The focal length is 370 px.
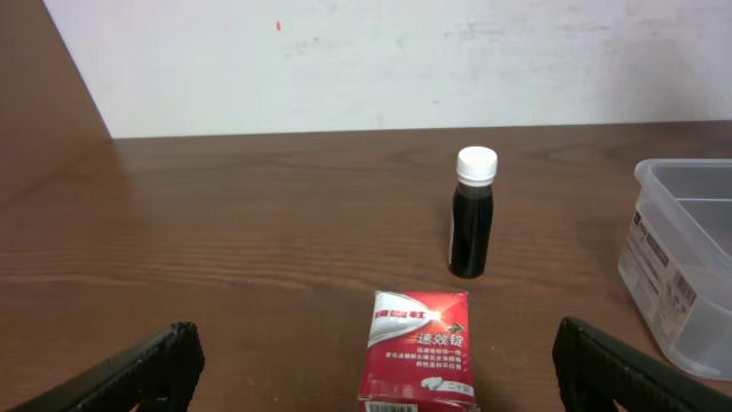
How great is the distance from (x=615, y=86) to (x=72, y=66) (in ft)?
2.695

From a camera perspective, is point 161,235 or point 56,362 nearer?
point 56,362

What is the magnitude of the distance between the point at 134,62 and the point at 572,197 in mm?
646

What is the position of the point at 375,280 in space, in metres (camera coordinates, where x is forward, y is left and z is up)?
(0.335, -0.007, -0.066)

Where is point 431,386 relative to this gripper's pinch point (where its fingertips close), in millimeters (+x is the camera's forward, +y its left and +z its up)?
(95, -34, -58)

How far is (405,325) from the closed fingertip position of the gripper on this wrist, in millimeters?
133

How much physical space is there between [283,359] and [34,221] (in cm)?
40.0

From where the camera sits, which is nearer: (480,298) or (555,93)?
(480,298)

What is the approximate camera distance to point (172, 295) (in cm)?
33.5

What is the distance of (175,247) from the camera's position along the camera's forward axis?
39.2 cm

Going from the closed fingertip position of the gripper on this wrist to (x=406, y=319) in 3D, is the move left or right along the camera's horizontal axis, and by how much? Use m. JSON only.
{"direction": "right", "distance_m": 0.024}

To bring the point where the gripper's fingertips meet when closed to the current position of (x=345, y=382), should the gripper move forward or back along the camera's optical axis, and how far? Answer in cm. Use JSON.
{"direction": "forward", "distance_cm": 16.2}

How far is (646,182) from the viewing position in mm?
262

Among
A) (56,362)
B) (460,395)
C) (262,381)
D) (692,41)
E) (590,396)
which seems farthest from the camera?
(692,41)

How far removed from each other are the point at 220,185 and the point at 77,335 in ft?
0.764

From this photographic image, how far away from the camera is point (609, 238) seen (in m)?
0.358

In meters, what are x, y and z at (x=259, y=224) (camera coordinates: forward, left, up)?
(0.414, 0.122, -0.020)

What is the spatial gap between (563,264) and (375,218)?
7.44 inches

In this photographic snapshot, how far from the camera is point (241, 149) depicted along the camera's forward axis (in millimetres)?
577

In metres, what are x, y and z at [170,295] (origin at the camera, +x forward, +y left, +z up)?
(0.335, 0.179, -0.081)

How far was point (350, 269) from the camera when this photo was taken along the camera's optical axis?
0.349 metres

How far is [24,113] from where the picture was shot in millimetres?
514

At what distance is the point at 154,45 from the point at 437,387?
606 mm

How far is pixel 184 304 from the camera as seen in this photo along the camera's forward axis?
12.80 inches

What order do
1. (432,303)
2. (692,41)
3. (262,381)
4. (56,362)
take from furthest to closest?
(692,41), (56,362), (262,381), (432,303)

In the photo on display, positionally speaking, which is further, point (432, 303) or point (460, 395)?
point (432, 303)

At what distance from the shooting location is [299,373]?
26.6 cm
